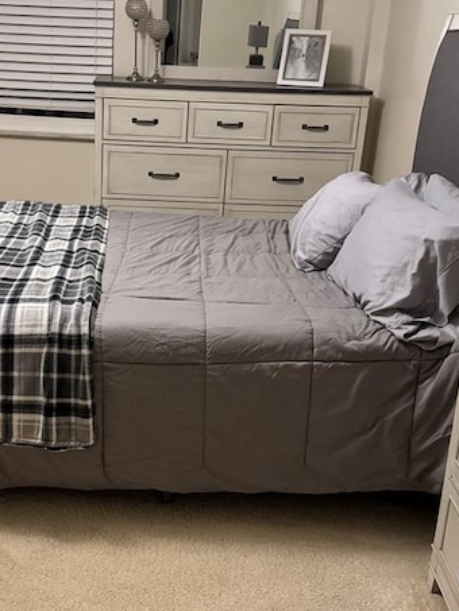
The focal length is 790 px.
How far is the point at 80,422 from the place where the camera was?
218 centimetres

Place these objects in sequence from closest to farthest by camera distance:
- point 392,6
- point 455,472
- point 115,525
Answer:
point 455,472
point 115,525
point 392,6

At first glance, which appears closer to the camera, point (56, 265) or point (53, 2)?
point (56, 265)

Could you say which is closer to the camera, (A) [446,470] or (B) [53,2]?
(A) [446,470]

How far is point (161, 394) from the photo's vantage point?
2.21m

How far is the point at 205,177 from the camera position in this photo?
4172mm

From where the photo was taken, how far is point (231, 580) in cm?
211

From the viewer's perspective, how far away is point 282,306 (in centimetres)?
242

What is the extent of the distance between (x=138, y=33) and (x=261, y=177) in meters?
1.15

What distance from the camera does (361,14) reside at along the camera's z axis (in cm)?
454

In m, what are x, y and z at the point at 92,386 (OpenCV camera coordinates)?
(-0.38, 0.23, 2.18)

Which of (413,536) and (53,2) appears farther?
(53,2)

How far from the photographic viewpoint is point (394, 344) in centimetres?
225

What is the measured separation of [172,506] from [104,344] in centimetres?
57

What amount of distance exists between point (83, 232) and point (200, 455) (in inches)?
45.1

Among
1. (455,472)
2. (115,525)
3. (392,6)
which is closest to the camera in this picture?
(455,472)

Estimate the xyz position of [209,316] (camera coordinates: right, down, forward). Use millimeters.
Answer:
(-59, 31, 2306)

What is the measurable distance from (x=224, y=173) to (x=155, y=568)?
249cm

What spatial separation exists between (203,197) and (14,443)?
2278 millimetres

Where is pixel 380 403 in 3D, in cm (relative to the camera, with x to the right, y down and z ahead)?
(42, 28, 227)

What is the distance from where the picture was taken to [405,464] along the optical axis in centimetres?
232

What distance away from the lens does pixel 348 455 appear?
230cm

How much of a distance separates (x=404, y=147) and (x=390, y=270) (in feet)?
6.16
